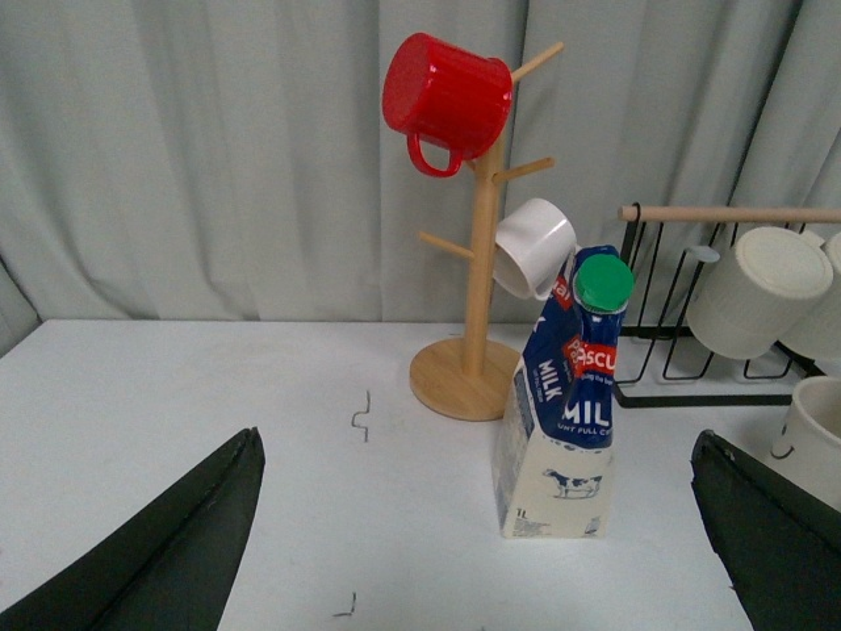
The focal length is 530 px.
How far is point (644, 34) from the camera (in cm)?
45.4
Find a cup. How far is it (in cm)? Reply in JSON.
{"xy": [535, 237], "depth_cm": 45.8}
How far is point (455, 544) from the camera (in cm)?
37.6
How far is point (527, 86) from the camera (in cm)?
45.9
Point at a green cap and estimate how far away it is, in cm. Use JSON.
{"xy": [602, 279], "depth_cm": 28.2}
